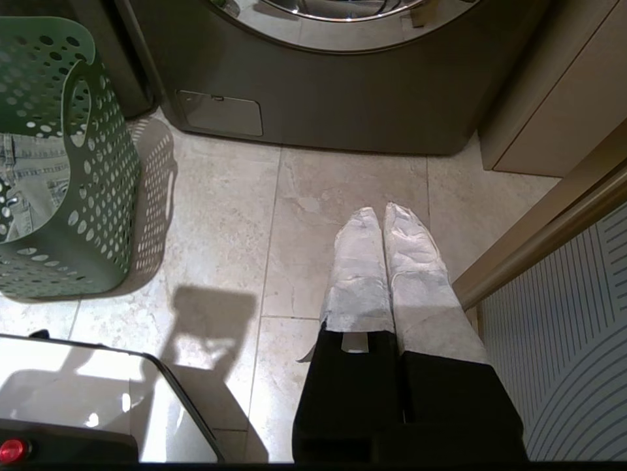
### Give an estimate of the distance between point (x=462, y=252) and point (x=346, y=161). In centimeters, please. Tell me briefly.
Close to 32.3 centimetres.

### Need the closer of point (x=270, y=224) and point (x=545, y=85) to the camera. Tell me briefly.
I'd say point (x=545, y=85).

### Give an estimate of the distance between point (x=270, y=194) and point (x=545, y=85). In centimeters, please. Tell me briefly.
56.2 centimetres

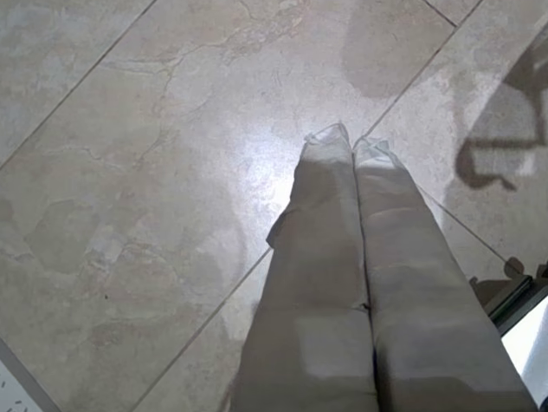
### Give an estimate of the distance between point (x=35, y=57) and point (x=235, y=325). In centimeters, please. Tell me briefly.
Close to 44.6 centimetres.

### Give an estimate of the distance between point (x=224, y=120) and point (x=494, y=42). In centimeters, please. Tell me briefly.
38.3 centimetres

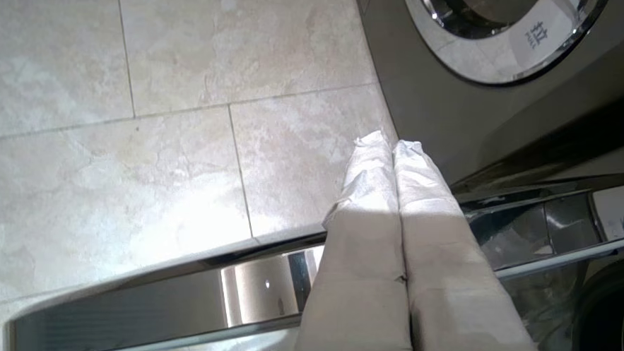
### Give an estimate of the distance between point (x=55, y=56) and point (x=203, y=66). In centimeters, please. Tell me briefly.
Close to 31.9 centimetres.

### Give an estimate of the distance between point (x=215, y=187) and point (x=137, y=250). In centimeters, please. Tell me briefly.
20.2 centimetres

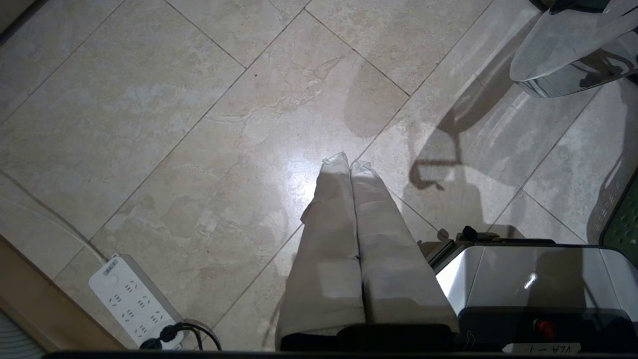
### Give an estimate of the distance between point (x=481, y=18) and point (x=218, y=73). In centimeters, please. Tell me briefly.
Close to 65.2 centimetres.

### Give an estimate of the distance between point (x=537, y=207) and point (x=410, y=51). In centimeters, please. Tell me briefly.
47.4 centimetres

